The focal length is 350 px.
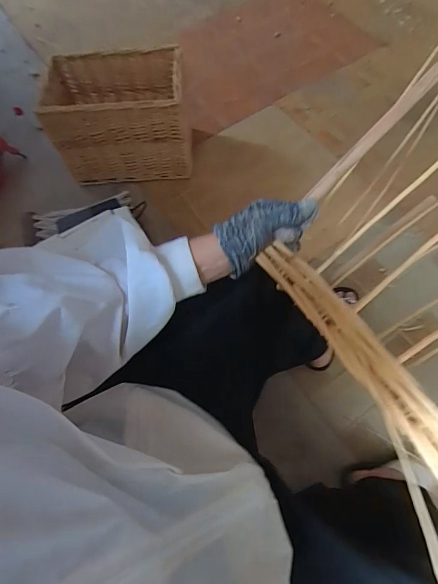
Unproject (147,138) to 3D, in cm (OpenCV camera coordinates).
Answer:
(-21.4, -46.4, 105.2)

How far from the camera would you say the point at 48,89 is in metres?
1.140

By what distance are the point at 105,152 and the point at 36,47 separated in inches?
41.72

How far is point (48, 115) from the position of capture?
981mm

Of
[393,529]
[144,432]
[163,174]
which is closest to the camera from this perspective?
[144,432]

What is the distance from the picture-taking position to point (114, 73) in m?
1.093

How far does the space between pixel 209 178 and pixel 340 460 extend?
950mm

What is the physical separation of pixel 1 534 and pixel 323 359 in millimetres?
767

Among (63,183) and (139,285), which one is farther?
(63,183)

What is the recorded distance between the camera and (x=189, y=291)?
404mm

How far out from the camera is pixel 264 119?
137.5cm

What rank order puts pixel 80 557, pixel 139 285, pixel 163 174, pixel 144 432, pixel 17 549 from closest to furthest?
pixel 17 549, pixel 80 557, pixel 139 285, pixel 144 432, pixel 163 174

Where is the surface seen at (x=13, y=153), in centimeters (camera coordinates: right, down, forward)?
(-73.8, -49.7, 125.3)

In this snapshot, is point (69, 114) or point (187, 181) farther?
point (187, 181)

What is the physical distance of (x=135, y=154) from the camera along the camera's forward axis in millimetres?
1113

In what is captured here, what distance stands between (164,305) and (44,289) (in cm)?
12.2

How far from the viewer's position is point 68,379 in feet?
1.376

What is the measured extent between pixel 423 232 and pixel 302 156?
58.6cm

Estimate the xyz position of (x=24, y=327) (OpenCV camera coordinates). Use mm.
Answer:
(-168, 31, 302)

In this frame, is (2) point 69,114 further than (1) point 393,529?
Yes

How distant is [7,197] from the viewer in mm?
1199

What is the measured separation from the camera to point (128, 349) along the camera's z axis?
16.51 inches

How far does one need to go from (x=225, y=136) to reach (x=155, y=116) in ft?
1.310
